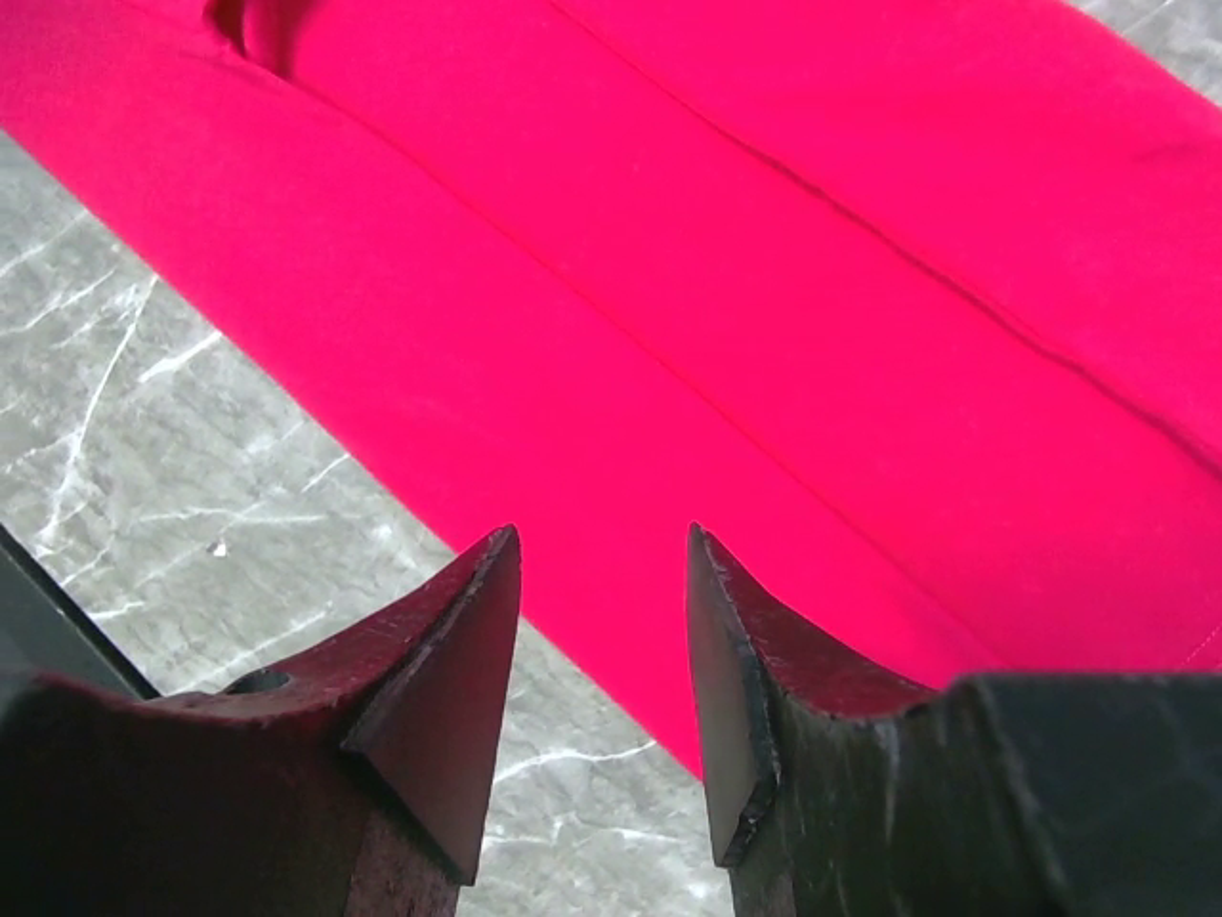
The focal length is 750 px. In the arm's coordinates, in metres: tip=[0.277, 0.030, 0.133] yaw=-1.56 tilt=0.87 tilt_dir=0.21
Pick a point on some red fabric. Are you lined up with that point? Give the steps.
Red fabric: pixel (791, 281)
Spot straight below the gripper: (693, 498)
Error right in the picture ≈ 0.034 m
Error up in the picture ≈ 0.074 m
Picture right, in the arm's axes = (cos(yaw), sin(yaw)) = (cos(-1.56), sin(-1.56)) = (0.011, -1.000)
Picture up, in the arm's axes = (-sin(yaw), cos(yaw)) = (1.000, 0.011)
Move = error right * picture right + error up * picture up = 0.034 * (0.011, -1.000) + 0.074 * (1.000, 0.011) = (0.074, -0.033) m
Target = tip + move = (0.277, 0.030) + (0.074, -0.033) = (0.351, -0.003) m
Distance to move = sqrt(0.074^2 + (-0.033)^2) = 0.081 m
Lined up (within 0.02 m)? 0.081 >= 0.02, so no
